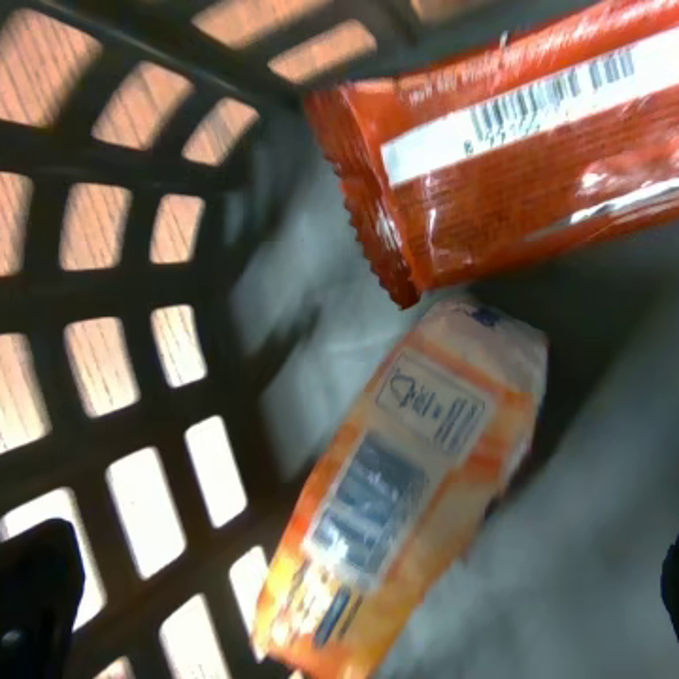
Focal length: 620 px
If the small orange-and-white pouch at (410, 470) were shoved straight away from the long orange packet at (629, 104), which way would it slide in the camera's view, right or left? Left
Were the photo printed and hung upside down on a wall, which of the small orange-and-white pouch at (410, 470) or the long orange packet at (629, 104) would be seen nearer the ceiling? The small orange-and-white pouch
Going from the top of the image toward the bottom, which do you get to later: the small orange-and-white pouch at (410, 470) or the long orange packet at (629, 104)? The small orange-and-white pouch
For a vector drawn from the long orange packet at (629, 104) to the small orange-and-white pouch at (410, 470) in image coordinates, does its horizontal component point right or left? Left
